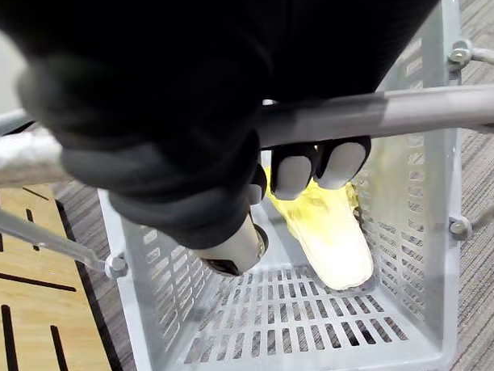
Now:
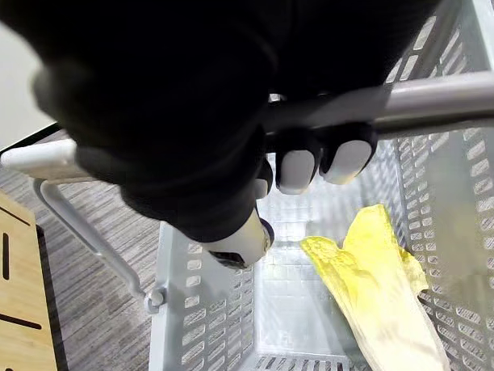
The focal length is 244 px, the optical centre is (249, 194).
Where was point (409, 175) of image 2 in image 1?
hidden
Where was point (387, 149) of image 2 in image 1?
hidden
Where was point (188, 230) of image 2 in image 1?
on the gripper
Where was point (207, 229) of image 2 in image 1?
on the gripper
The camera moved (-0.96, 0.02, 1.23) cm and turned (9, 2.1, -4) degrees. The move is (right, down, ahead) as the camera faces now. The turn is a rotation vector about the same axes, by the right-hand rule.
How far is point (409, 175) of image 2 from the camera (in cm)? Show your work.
Match in image 1: hidden, so can't triangulate
Estimated depth: about 28.8 cm
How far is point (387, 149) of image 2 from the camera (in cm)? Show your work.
Match in image 1: hidden, so can't triangulate
Estimated depth: about 35.2 cm
